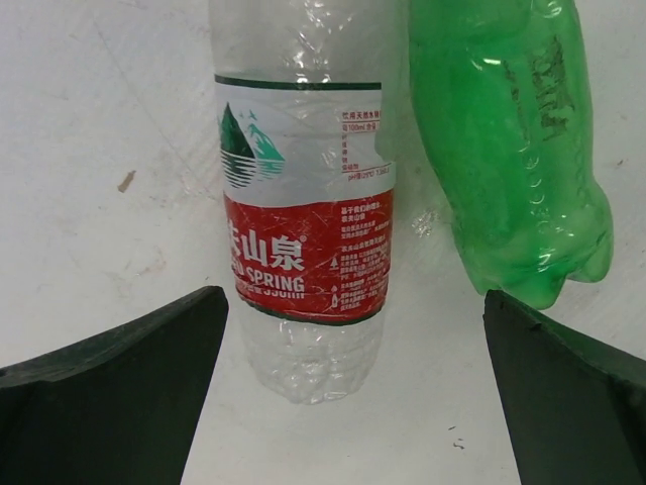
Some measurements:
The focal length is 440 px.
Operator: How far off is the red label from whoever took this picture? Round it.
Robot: 15 centimeters
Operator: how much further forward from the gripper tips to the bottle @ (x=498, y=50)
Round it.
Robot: 5 centimeters
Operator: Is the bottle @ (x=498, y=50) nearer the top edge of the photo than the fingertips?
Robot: Yes
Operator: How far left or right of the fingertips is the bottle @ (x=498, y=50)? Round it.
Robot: Right 4 centimeters
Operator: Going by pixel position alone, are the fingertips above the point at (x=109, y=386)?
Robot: Yes
